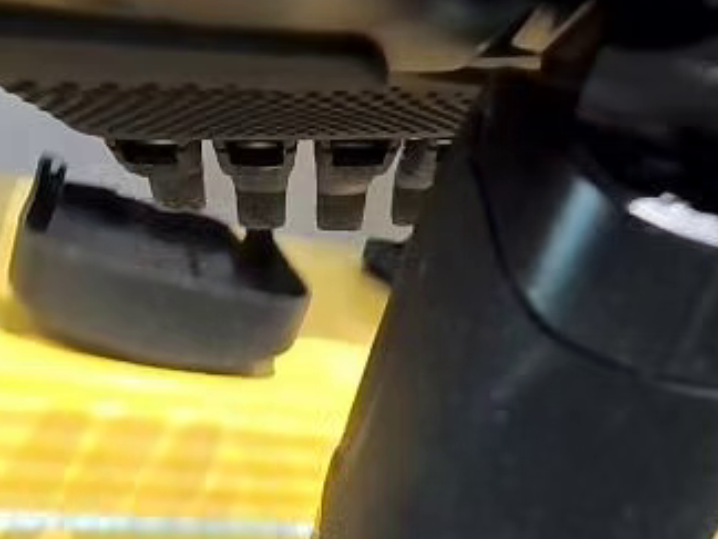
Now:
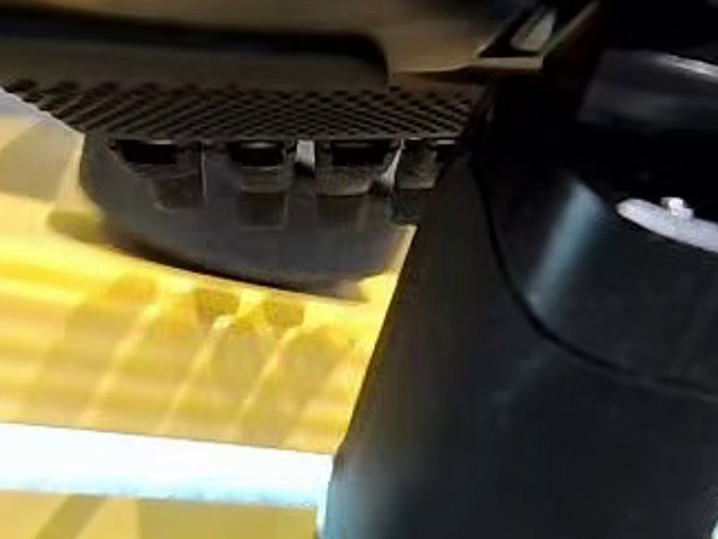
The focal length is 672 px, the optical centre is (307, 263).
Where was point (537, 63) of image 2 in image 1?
on the gripper
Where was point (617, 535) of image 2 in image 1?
on the gripper
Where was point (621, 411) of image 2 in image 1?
on the gripper
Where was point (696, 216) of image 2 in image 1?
on the gripper
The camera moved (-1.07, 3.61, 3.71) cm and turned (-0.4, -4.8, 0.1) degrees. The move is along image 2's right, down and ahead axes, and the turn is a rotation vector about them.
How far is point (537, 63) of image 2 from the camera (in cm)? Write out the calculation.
In image 1: it moves with the camera, so can't triangulate
Depth ≈ 6.3 cm
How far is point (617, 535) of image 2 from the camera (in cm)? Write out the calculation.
In image 1: it moves with the camera, so can't triangulate
Depth ≈ 6.6 cm
